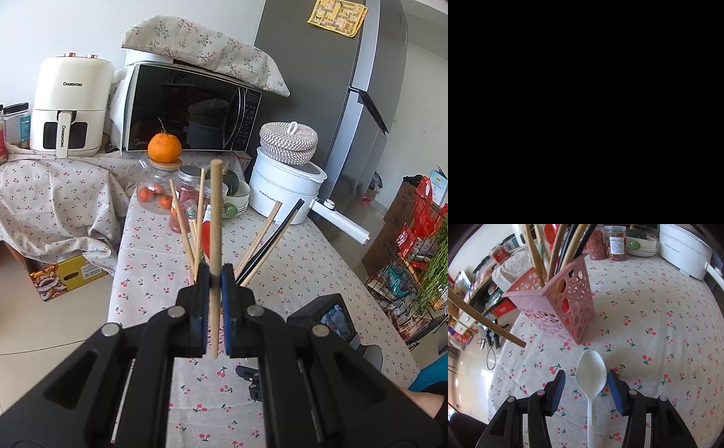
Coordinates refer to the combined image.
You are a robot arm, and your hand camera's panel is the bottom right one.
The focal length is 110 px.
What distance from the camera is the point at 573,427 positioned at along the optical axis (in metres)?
0.106

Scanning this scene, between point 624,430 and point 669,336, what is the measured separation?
15.0 cm

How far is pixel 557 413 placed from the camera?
117mm

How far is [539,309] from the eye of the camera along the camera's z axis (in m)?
0.090

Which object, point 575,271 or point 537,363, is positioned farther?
point 537,363

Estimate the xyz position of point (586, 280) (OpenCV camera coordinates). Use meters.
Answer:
(0.000, -0.078, 0.112)

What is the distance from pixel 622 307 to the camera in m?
0.163

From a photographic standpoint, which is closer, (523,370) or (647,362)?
(647,362)

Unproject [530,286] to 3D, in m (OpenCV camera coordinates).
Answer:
(-0.073, -0.076, 0.108)

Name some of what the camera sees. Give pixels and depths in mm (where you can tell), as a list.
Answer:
- table [663, 327]: 136 mm
- pink holder [568, 299]: 95 mm
- white spoon [591, 375]

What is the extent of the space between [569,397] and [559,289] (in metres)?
0.124

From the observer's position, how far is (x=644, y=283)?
179 mm

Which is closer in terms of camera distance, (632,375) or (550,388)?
(550,388)

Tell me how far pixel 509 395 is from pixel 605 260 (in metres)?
0.398

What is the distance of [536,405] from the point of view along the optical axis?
0.061 m

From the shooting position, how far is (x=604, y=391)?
120 millimetres

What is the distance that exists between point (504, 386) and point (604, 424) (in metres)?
0.180

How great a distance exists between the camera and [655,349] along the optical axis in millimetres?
126
